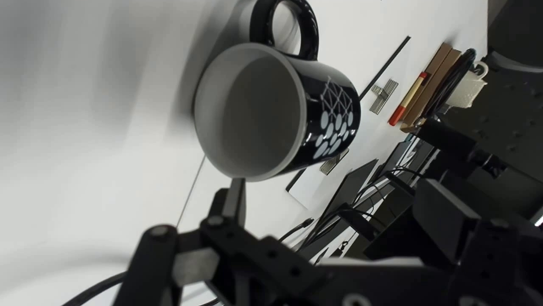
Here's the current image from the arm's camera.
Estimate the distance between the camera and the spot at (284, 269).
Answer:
8.5 cm
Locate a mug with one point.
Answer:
(333, 110)
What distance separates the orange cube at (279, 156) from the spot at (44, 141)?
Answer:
There isn't an orange cube in this view.
